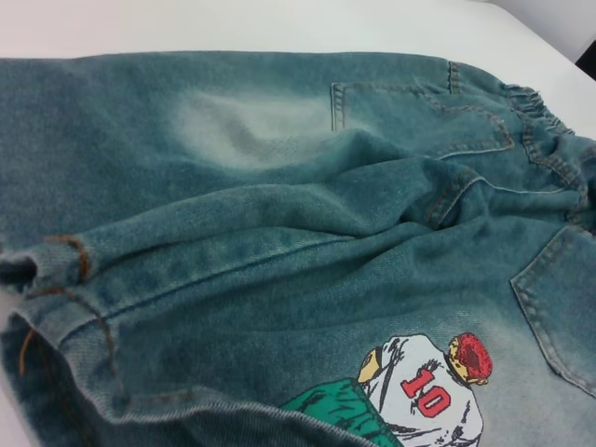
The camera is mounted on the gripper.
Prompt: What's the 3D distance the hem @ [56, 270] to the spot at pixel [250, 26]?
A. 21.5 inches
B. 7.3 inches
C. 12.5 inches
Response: C

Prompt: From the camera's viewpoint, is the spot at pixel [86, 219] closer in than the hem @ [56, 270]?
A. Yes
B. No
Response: B

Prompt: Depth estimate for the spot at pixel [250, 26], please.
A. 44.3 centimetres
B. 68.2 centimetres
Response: A

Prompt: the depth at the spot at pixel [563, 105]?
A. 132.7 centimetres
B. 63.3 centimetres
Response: B

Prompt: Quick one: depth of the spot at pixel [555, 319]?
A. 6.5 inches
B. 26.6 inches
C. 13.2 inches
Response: C

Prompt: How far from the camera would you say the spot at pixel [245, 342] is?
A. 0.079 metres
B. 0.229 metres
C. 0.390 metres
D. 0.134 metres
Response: B

